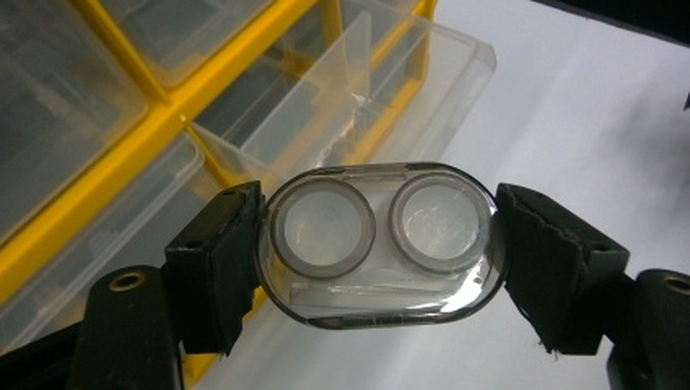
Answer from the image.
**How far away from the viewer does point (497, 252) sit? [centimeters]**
7.9

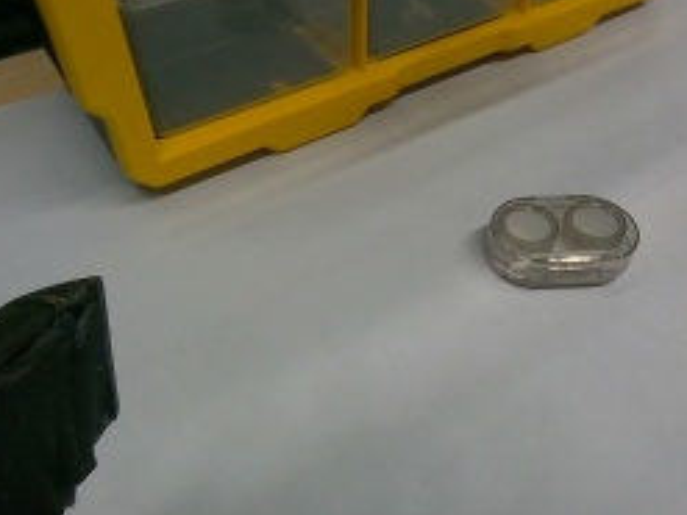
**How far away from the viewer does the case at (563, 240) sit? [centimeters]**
25.9

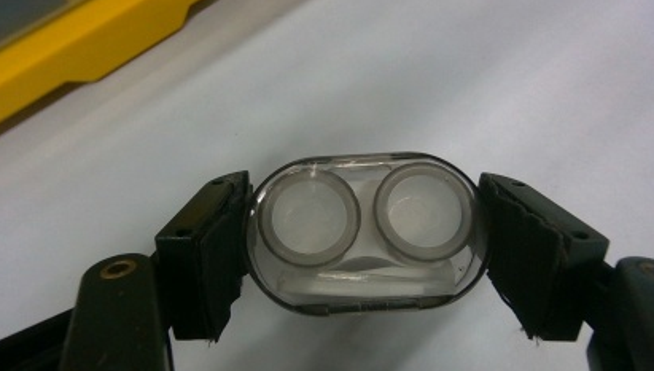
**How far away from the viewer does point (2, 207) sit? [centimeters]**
14.6

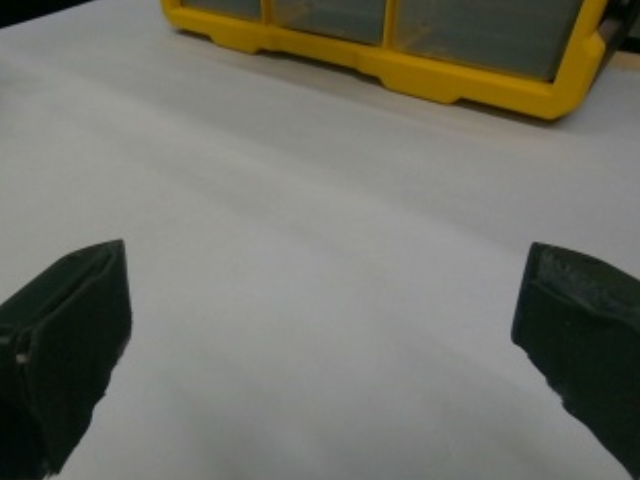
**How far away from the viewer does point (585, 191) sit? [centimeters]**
25.6

